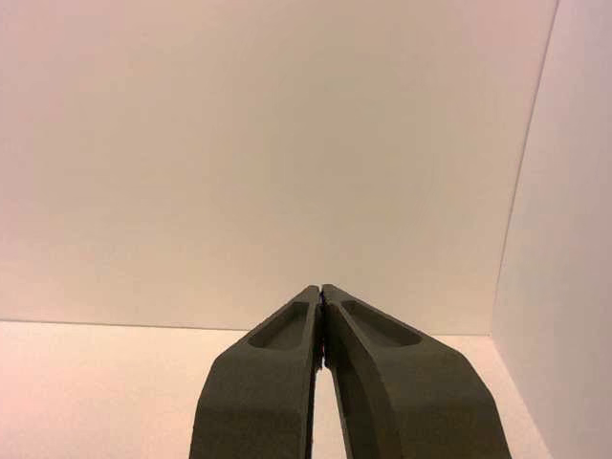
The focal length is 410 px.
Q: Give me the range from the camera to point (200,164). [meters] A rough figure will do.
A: about 0.50 m
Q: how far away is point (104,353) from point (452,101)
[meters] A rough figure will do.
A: about 0.56 m
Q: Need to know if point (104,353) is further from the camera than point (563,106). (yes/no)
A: yes
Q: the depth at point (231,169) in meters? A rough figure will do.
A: about 0.50 m
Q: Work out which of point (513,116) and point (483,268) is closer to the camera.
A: point (513,116)
